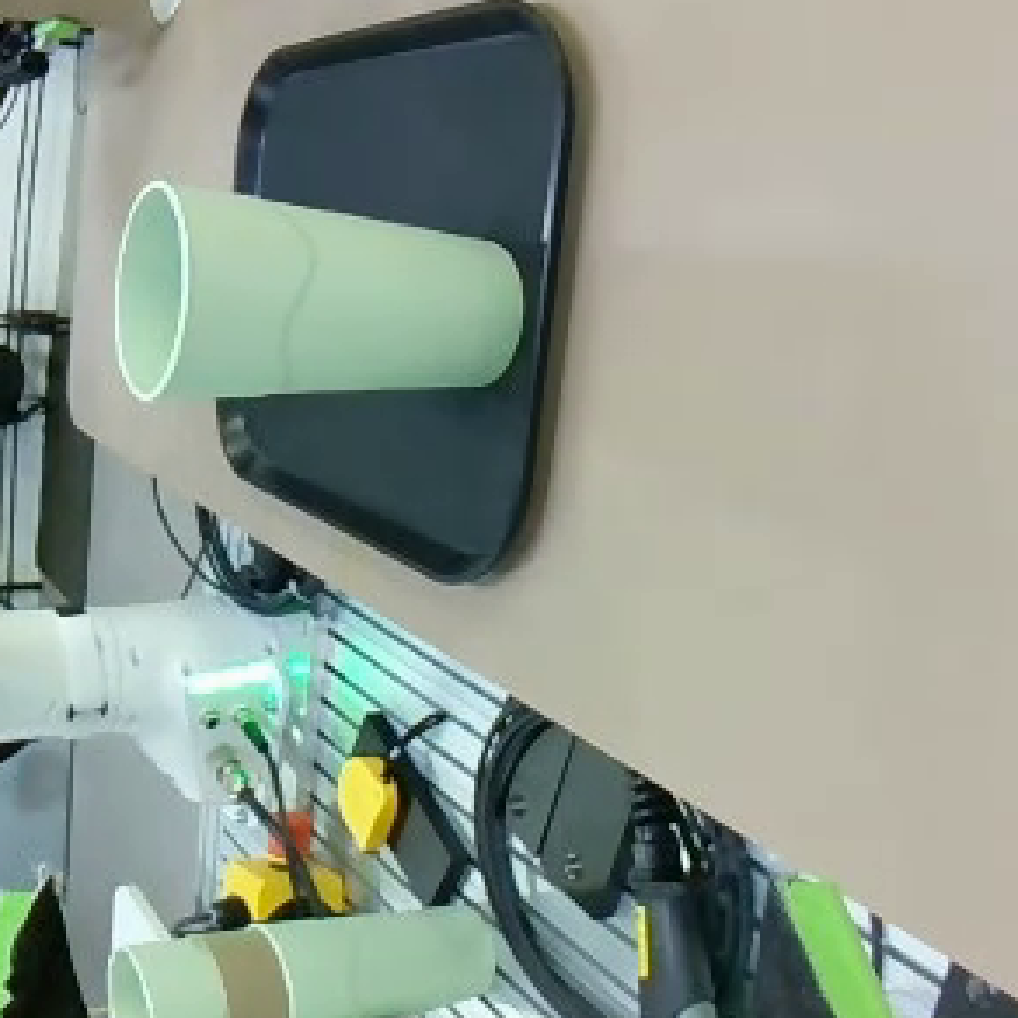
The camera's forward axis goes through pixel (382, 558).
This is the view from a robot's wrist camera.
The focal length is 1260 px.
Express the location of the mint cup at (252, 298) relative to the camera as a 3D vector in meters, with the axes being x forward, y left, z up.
(0.458, 0.049, 0.101)

